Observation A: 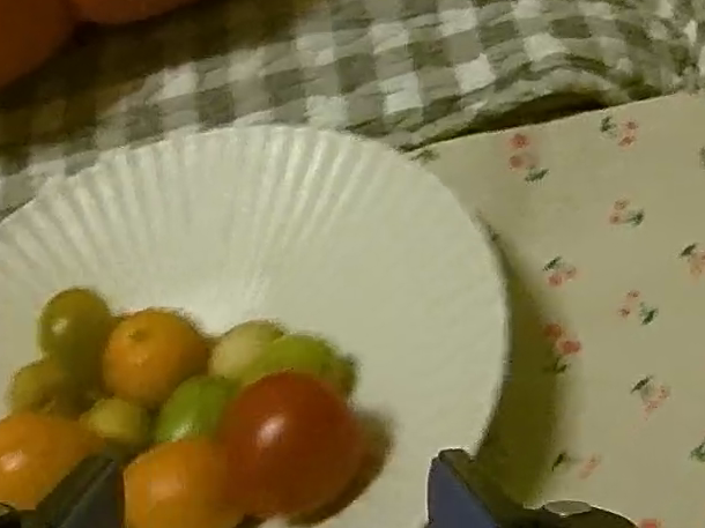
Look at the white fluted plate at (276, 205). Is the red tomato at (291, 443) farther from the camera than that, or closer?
Closer

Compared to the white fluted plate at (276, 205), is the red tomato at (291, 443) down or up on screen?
Down

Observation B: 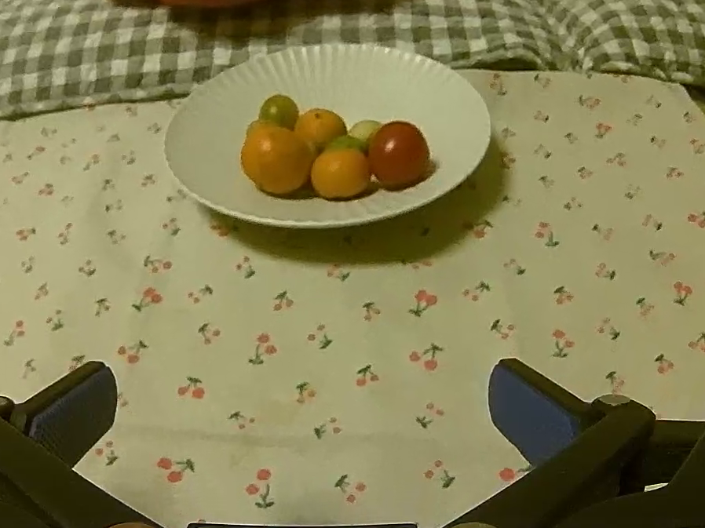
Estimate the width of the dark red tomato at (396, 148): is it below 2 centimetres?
Nope

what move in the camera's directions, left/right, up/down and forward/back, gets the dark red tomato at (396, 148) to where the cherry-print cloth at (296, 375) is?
Left: 5.7 centimetres; down: 11.8 centimetres; back: 4.7 centimetres

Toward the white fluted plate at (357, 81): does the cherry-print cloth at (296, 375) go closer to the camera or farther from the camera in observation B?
Farther

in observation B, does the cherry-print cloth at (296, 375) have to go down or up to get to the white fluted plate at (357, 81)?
Up

